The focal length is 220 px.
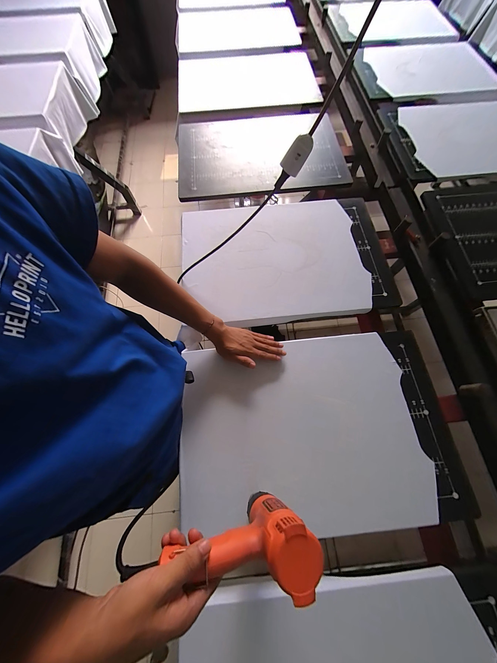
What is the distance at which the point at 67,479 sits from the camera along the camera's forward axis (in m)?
0.204

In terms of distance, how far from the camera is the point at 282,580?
9.09 inches

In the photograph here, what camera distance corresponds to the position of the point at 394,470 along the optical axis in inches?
17.89

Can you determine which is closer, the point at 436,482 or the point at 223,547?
the point at 223,547

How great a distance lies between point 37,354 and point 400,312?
196.1 cm

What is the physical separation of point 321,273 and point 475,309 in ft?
1.326

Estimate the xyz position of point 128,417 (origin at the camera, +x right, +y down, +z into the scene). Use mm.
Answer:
(-156, 111, 283)

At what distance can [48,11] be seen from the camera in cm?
143.8

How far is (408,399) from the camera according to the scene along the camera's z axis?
51.2 centimetres

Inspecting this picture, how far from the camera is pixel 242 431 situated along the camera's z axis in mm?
498

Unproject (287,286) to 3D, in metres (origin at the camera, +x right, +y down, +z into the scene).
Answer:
(0.111, -0.128, 0.620)

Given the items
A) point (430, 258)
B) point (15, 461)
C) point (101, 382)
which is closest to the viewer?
point (15, 461)

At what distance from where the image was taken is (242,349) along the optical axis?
506 mm

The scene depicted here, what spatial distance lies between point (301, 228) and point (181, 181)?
0.489 metres

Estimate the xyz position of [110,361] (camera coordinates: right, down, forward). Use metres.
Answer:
(-0.177, 0.039, 0.280)

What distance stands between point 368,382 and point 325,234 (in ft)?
1.472

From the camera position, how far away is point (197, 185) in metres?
0.780

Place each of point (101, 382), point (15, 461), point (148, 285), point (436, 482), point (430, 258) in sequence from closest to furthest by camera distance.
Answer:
1. point (15, 461)
2. point (101, 382)
3. point (148, 285)
4. point (436, 482)
5. point (430, 258)

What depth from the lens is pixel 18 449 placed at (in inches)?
6.86

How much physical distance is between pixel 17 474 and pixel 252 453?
15.48 inches

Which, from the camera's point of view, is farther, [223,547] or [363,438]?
[363,438]

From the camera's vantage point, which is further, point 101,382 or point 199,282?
point 199,282

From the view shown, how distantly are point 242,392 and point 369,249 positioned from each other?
1.859 ft
